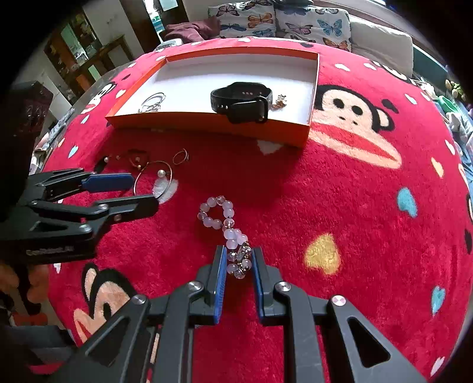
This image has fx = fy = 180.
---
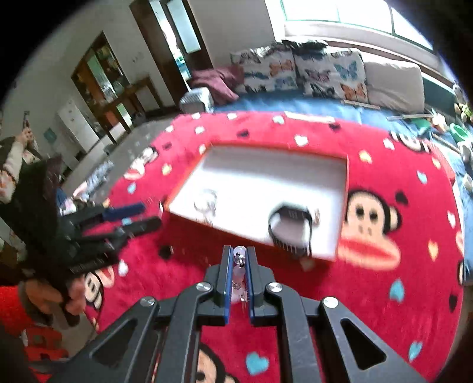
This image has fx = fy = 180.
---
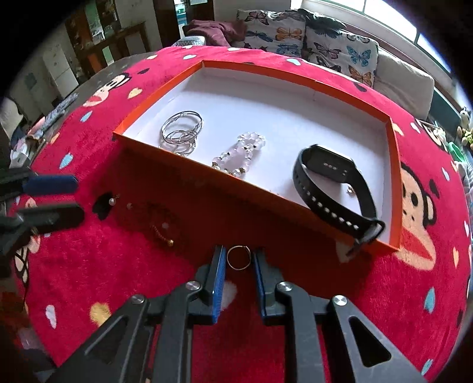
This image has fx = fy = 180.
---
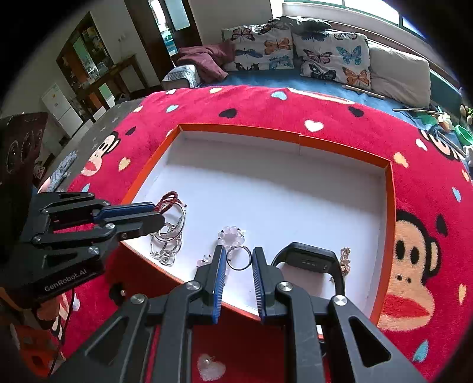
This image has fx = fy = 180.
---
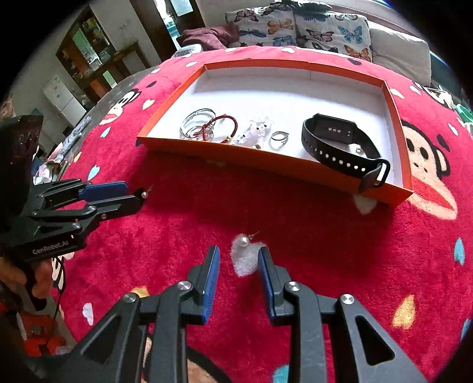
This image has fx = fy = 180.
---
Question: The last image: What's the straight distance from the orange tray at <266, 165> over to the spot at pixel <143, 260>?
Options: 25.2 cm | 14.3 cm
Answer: 14.3 cm

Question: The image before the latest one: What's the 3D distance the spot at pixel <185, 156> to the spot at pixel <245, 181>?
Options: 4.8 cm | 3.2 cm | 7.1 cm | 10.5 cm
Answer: 10.5 cm

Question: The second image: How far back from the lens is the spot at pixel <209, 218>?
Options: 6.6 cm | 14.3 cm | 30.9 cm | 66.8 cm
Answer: 30.9 cm

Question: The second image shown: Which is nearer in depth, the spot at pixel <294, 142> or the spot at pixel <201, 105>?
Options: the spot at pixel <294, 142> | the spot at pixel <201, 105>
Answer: the spot at pixel <294, 142>

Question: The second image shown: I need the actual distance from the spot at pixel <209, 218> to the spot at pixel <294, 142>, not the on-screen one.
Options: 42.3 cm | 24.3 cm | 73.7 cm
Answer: 24.3 cm

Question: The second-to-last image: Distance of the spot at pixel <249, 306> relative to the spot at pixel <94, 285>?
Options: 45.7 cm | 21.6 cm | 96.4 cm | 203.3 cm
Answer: 21.6 cm

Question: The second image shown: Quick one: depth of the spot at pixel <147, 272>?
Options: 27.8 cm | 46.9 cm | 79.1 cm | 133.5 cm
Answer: 27.8 cm

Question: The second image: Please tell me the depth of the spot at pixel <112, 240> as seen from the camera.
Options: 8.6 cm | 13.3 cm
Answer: 13.3 cm

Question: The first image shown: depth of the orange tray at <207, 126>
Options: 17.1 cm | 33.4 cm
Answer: 17.1 cm

